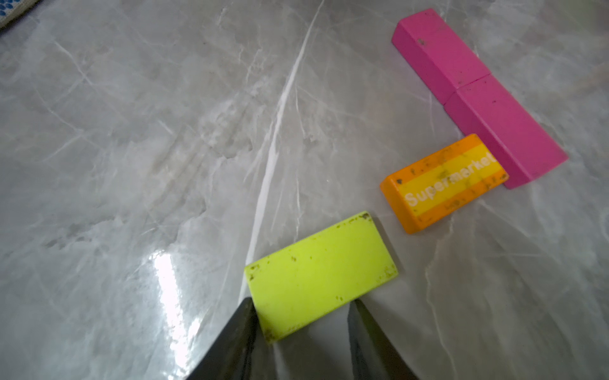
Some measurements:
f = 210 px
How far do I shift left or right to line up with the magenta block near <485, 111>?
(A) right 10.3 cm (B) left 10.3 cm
A
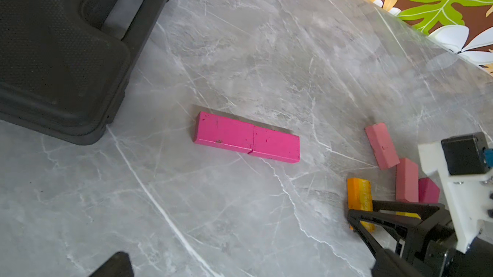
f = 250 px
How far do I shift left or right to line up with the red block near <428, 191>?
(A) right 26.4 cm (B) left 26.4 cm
A
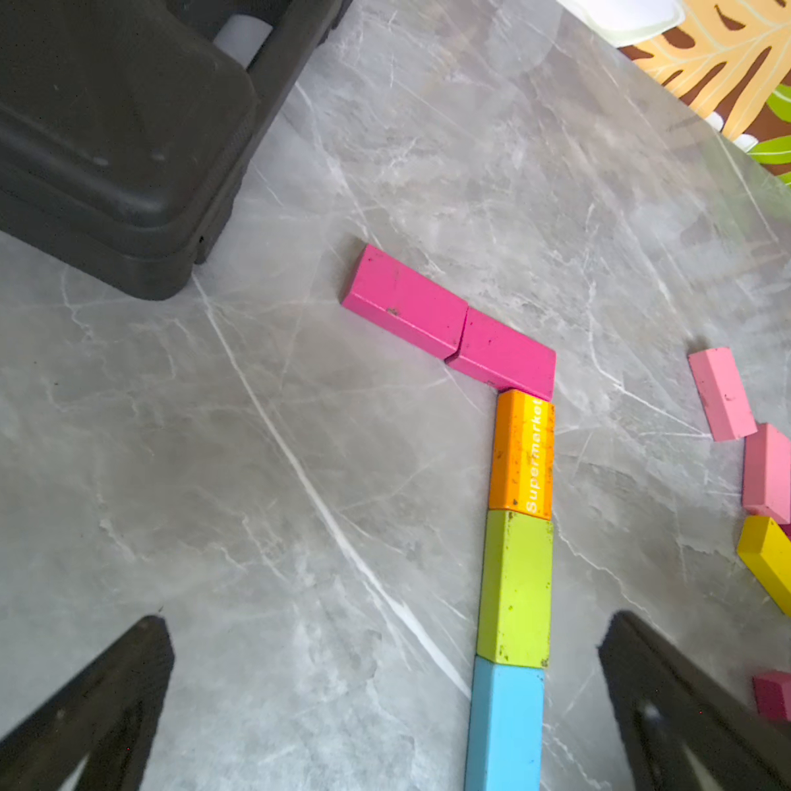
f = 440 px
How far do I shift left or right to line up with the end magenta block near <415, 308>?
right 1.5 cm
